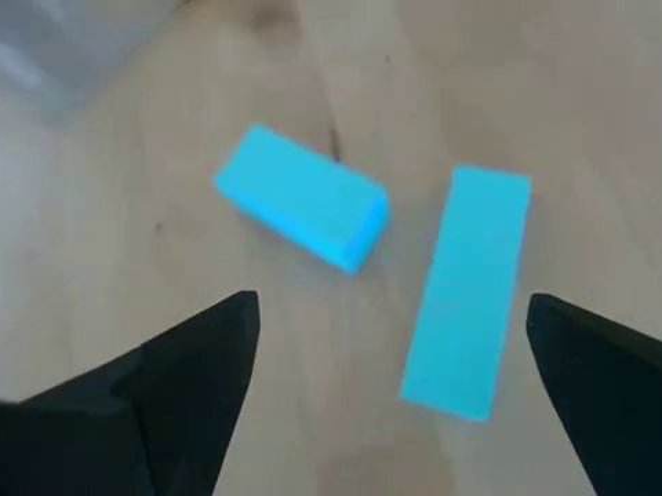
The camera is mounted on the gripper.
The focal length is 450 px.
### Supposing the image were spun a quarter turn four times, would the long mint bar lie to the right or left of the shorter mint block located at 302,197?
right

### To get the long mint bar out of the picture by the shortest sideways route, do I slide it left or right?
right

